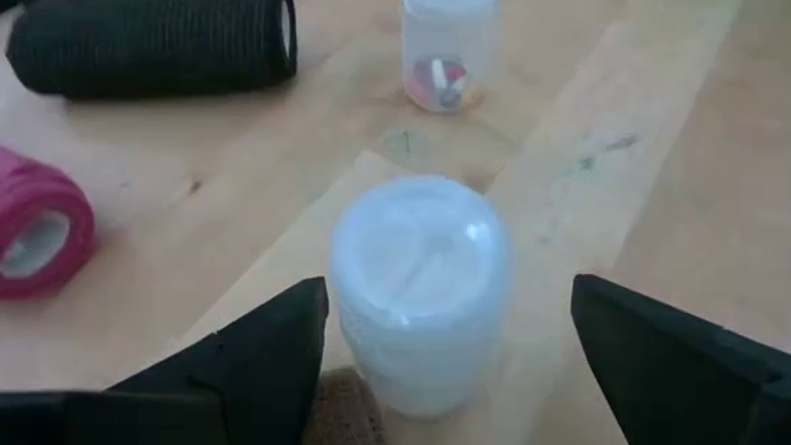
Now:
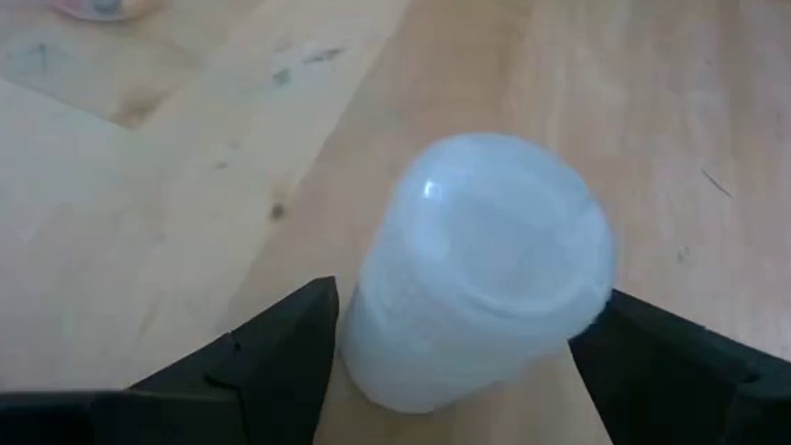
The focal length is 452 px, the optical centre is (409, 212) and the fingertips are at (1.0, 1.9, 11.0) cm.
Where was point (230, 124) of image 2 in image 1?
[547, 203]
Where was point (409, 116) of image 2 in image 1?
[711, 203]
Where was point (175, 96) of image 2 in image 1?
[502, 176]
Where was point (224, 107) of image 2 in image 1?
[542, 188]
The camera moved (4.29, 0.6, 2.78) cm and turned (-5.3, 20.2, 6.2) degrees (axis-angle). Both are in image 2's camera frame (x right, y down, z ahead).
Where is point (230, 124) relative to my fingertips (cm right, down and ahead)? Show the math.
Match in image 1: (547, 203)
Lens distortion: small
Corrected for the turn = (547, 203) rotated by (5.3, -20.2, -6.2) degrees = (380, 156)
Shift in x = 380 - 230 = 150 px
Pixels from centre = 380 - 409 = -29 px
Depth = (focal length × move right - pixels from centre × move ahead) / shift = (452 × 4.29 - (-29) × 2.78) / 150 = (1939.08 - (-80.62)) / 150 = 2019.7 / 150 = 13.5 cm
Right of the camera = (x - centre x) × depth / focal length = (230 - 409) × 13.5 / 452 = -5.3 cm
Down from the camera = (y - centre y) × depth / focal length = (124 - 212) × 13.5 / 452 = -2.6 cm
From the fingertips = (right, down, depth) - fingertips = (-5.3, -2.6, 13.5) - (1.0, 1.9, 11.0) = (-6.3, -4.5, 2.5) cm
If I closed now, would that point be between the fingertips? no
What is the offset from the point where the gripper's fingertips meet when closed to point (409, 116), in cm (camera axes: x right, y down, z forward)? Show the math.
Match in image 1: (711, 203)
Lens distortion: small
Corrected for the turn = (711, 203) rotated by (5.3, -20.2, -6.2) degrees = (515, 145)
Shift in x = 515 - 409 = 106 px
Pixels from centre = 515 - 409 = 106 px
Depth = (focal length × move right - pixels from centre × move ahead) / shift = (452 × 4.29 - 106 × 2.78) / 106 = (1939.08 - 294.68) / 106 = 1644.4 / 106 = 15.5 cm
Right of the camera = (x - centre x) × depth / focal length = (409 - 409) × 15.5 / 452 = 0.0 cm
Down from the camera = (y - centre y) × depth / focal length = (116 - 212) × 15.5 / 452 = -3.3 cm
From the fingertips = (right, down, depth) - fingertips = (0.0, -3.3, 15.5) - (1.0, 1.9, 11.0) = (-1.0, -5.2, 4.5) cm
If I closed now, would that point be between the fingertips? no
